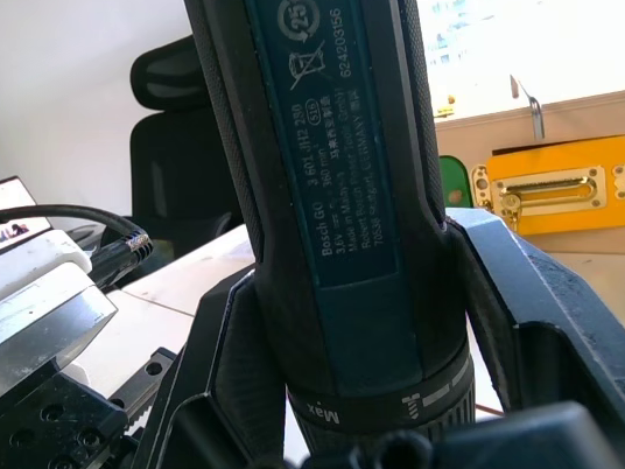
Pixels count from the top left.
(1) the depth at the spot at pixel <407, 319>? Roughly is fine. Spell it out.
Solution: Seven centimetres
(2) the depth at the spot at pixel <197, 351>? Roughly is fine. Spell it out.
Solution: Seven centimetres
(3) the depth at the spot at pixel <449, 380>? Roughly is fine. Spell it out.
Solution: Eight centimetres
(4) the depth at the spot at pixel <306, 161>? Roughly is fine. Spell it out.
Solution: Six centimetres
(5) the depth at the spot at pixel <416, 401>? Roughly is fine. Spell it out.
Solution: Eight centimetres
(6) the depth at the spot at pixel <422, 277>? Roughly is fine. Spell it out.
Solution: Seven centimetres
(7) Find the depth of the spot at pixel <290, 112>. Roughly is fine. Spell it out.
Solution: Six centimetres
